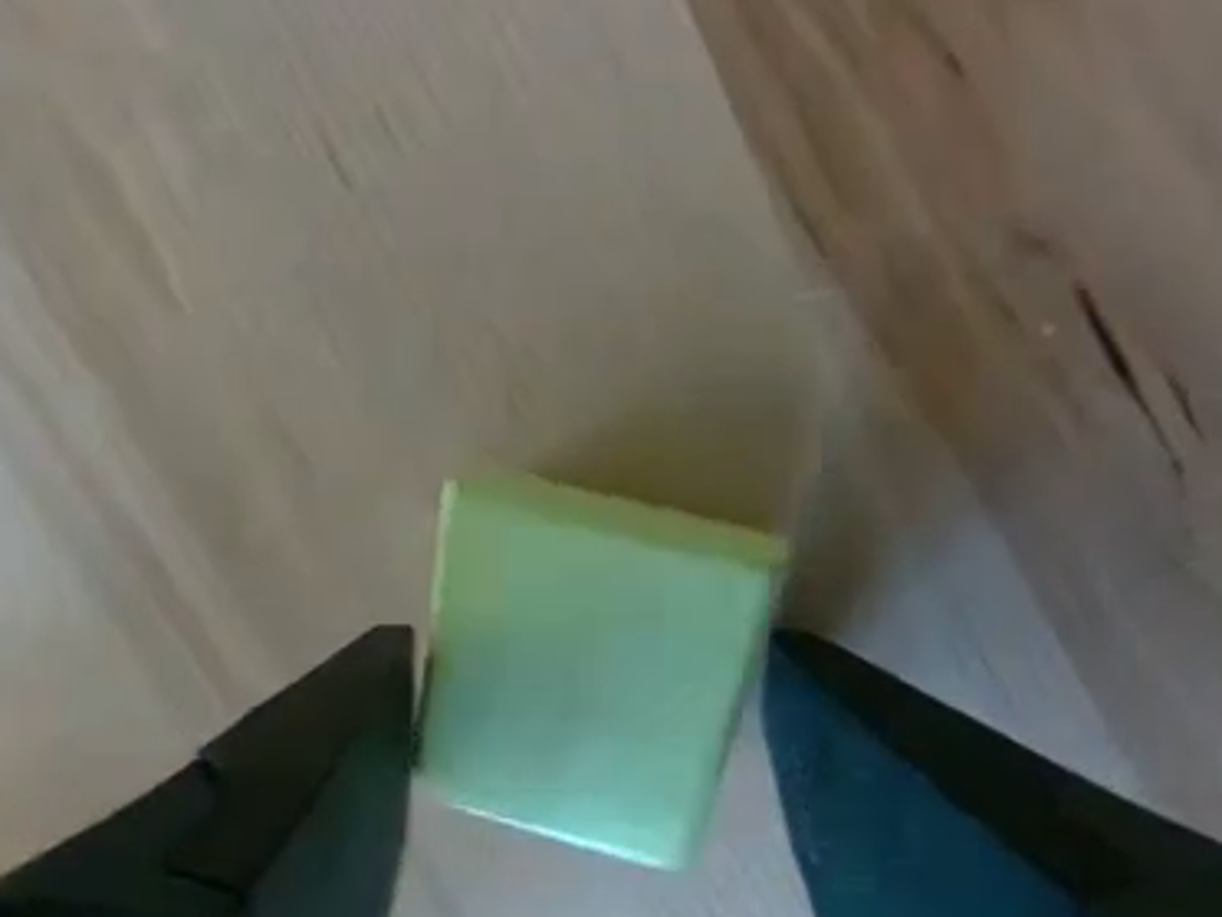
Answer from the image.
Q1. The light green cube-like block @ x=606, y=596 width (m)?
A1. 0.028 m.

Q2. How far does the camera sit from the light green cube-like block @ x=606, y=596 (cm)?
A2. 9.1 cm.

